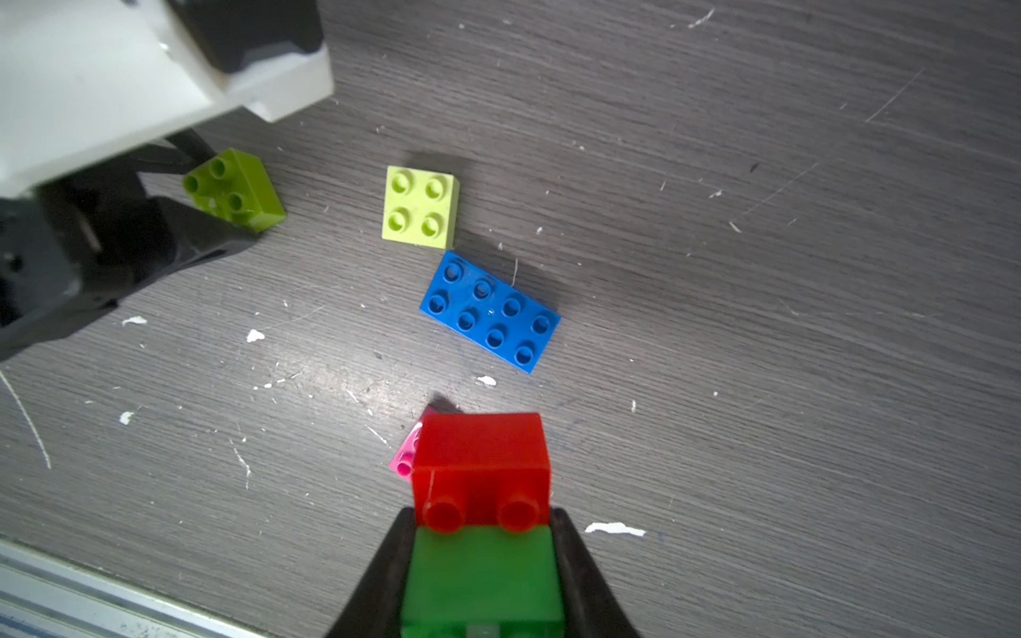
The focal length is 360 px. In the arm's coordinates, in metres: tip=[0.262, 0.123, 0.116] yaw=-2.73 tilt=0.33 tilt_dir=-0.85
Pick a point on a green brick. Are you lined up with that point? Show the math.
Green brick: at (481, 575)
Spot straight below the gripper: (516, 389)
Offset right in the image ~ 0.000 m
Offset up in the image ~ 0.007 m (measured in the arm's xy plane; from this camera angle, the point appears below the landing spot)
Image right, in the arm's axes = (cos(yaw), sin(yaw)) = (cos(-2.73), sin(-2.73)) = (-0.916, -0.400)
Image up, in the arm's axes = (-sin(yaw), cos(yaw)) = (0.400, -0.916)
Move = offset right * image right + offset up * image up = 0.000 * (-0.916, -0.400) + 0.007 * (0.400, -0.916) = (0.003, -0.006) m
New position = tip + move = (0.262, 0.123) + (0.003, -0.006) = (0.265, 0.117) m
Distance to move = sqrt(0.003**2 + (-0.006)**2) = 0.007 m
Lined up (within 0.02 m)? 0.007 < 0.02, so yes
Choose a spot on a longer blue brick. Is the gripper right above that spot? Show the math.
Longer blue brick: at (489, 310)
Spot straight below the gripper: (516, 389)
Offset right in the image ~ -0.013 m
Offset up in the image ~ 0.044 m
Image right, in the arm's axes = (cos(yaw), sin(yaw)) = (cos(-2.73), sin(-2.73)) = (-0.916, -0.400)
Image up, in the arm's axes = (-sin(yaw), cos(yaw)) = (0.400, -0.916)
Move = offset right * image right + offset up * image up = -0.013 * (-0.916, -0.400) + 0.044 * (0.400, -0.916) = (0.030, -0.035) m
New position = tip + move = (0.262, 0.123) + (0.030, -0.035) = (0.292, 0.088) m
Distance to move = sqrt(0.030**2 + (-0.035)**2) = 0.046 m
Lined up (within 0.02 m)? 0.046 >= 0.02, so no
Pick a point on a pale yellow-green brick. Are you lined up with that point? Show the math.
Pale yellow-green brick: at (421, 206)
Spot straight below the gripper: (516, 389)
Offset right in the image ~ -0.045 m
Offset up in the image ~ 0.089 m
Image right, in the arm's axes = (cos(yaw), sin(yaw)) = (cos(-2.73), sin(-2.73)) = (-0.916, -0.400)
Image up, in the arm's axes = (-sin(yaw), cos(yaw)) = (0.400, -0.916)
Move = offset right * image right + offset up * image up = -0.045 * (-0.916, -0.400) + 0.089 * (0.400, -0.916) = (0.077, -0.064) m
New position = tip + move = (0.262, 0.123) + (0.077, -0.064) = (0.339, 0.059) m
Distance to move = sqrt(0.077**2 + (-0.064)**2) = 0.100 m
Lined up (within 0.02 m)? 0.100 >= 0.02, so no
